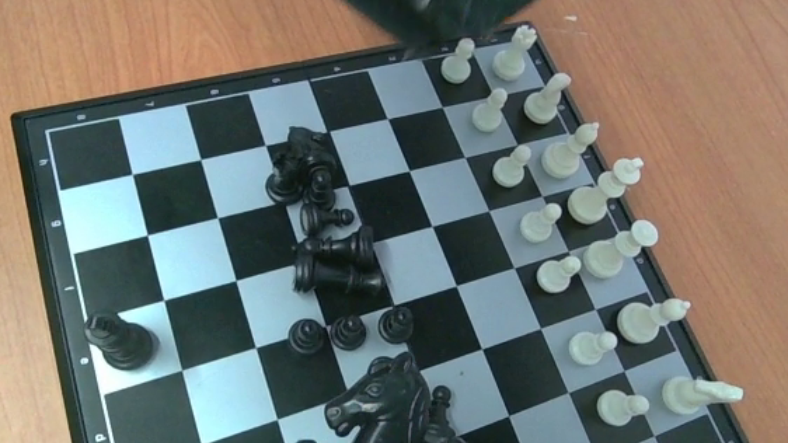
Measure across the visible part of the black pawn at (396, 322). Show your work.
True size ≈ 1.6 cm
Edge pixels: (396, 307), (396, 344)
Size in pixels = 344 − 307 = 37 px
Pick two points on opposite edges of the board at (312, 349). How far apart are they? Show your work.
True size ≈ 28.3 cm
Edge pixels: (64, 394), (667, 285)
Size in pixels = √((667 − 64)² + (394 − 285)²) = 613 px
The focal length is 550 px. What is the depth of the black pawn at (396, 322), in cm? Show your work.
Distance = focal length × true size ÷ size in pixels = 550 × 1.6 ÷ 37 = 23.8 cm
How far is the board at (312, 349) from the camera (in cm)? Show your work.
Distance = focal length × true size ÷ size in pixels = 550 × 28.3 ÷ 613 = 25.4 cm
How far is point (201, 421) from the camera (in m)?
0.222
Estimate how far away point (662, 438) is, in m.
0.250
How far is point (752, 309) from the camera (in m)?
0.300
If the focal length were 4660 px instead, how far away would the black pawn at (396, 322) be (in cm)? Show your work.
Distance = focal length × true size ÷ size in pixels = 4660 × 1.6 ÷ 37 = 201.5 cm
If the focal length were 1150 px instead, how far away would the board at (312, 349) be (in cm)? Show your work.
Distance = focal length × true size ÷ size in pixels = 1150 × 28.3 ÷ 613 = 53.1 cm
